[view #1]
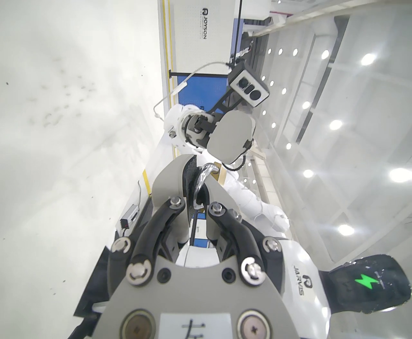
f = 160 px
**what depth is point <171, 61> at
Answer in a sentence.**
From where the picture was taken, point <171, 61> is about 243 cm away.

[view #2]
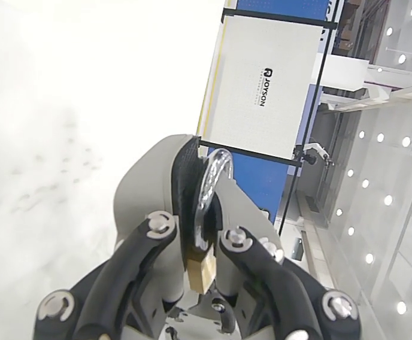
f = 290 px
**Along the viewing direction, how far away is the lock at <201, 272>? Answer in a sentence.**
The distance from the camera to the lock at <201, 272> is 12 cm.

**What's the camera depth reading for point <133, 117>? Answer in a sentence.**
Looking through the camera, point <133, 117> is about 34 cm away.

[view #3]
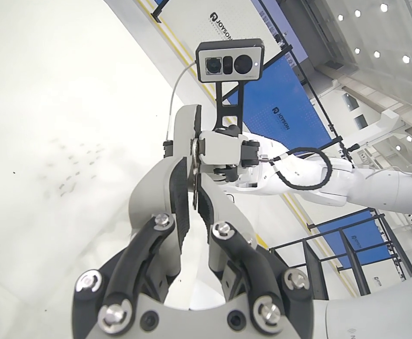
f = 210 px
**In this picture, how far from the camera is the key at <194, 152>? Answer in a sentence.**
The camera sees the key at <194, 152> at a depth of 13 cm.

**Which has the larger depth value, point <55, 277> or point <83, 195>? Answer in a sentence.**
Of the two, point <55, 277> and point <83, 195>, the farther is point <83, 195>.

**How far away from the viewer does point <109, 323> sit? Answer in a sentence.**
The distance from the camera to point <109, 323> comes out to 5 cm.

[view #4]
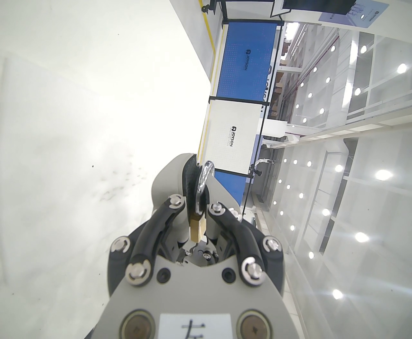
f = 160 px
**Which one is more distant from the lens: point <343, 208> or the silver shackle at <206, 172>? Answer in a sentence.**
Comparing how far point <343, 208> and the silver shackle at <206, 172> are from the camera, the farther is point <343, 208>.

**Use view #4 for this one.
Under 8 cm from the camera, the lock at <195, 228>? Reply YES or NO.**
NO

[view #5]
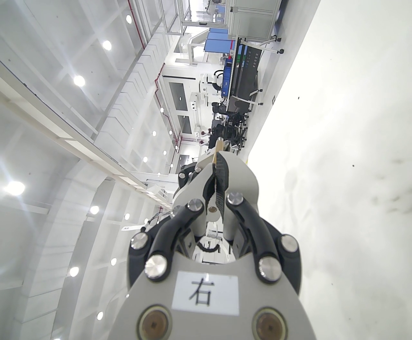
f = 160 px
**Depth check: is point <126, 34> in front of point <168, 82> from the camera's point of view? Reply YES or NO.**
YES

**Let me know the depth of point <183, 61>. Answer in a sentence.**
From the viewpoint of this photo, point <183, 61> is 558 cm away.

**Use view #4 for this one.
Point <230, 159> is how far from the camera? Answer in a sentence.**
The z-distance from the camera to point <230, 159> is 284 cm.

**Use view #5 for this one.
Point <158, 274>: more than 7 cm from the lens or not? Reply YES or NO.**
NO

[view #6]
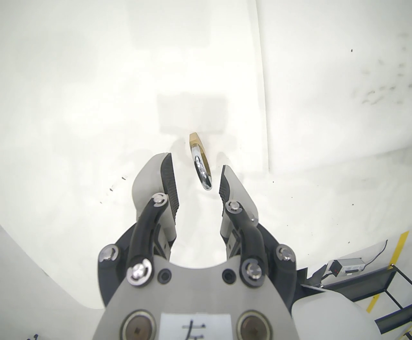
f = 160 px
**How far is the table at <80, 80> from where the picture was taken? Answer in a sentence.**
The depth at the table at <80, 80> is 14 cm.

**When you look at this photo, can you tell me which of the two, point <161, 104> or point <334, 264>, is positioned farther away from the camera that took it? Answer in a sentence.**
Of point <161, 104> and point <334, 264>, the more remote from the camera is point <334, 264>.

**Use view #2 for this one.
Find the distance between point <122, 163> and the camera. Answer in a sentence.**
Point <122, 163> sits 35 cm from the camera.

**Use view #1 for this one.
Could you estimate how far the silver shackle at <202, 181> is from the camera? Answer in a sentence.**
The range from the camera to the silver shackle at <202, 181> is 11 cm.

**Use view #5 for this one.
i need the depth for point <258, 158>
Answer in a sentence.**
The depth at point <258, 158> is 53 cm.

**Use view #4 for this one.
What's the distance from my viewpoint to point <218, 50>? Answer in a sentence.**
Measured from the camera, point <218, 50> is 262 cm away.

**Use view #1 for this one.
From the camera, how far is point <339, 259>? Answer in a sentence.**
Along the camera's viewing axis, point <339, 259> is 344 cm out.

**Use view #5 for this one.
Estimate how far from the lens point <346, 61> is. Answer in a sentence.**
Point <346, 61> sits 17 cm from the camera.

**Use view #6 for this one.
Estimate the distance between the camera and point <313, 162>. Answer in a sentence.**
Seen from the camera, point <313, 162> lies at a depth of 18 cm.

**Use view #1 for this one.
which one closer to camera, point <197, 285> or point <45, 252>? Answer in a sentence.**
In the comparison between point <197, 285> and point <45, 252>, the closer to the camera is point <197, 285>.

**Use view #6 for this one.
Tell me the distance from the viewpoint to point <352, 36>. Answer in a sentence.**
The range from the camera to point <352, 36> is 12 cm.

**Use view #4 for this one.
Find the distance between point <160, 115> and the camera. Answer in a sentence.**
Point <160, 115> sits 30 cm from the camera.

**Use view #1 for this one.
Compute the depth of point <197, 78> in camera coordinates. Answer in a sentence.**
Judging by eye, point <197, 78> is 253 cm from the camera.

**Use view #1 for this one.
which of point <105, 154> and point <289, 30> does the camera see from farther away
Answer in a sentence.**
Given point <105, 154> and point <289, 30>, the farther one from the lens is point <289, 30>.

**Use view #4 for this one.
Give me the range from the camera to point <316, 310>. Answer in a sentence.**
The distance from the camera to point <316, 310> comes out to 356 cm.

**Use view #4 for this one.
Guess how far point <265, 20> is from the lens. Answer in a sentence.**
In camera coordinates, point <265, 20> has a depth of 236 cm.

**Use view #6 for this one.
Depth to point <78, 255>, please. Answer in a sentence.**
From the lens, point <78, 255> is about 24 cm away.

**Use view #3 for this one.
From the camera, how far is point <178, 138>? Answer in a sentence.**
The image puts point <178, 138> at a depth of 14 cm.

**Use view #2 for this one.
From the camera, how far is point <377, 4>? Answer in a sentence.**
From the lens, point <377, 4> is about 546 cm away.

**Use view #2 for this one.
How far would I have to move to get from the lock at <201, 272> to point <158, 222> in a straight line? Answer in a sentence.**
The direct distance between the lock at <201, 272> and point <158, 222> works out to 4 cm.

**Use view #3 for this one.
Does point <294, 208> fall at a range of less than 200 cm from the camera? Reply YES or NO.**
NO

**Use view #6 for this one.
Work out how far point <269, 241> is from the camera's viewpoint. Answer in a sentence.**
In camera coordinates, point <269, 241> has a depth of 8 cm.

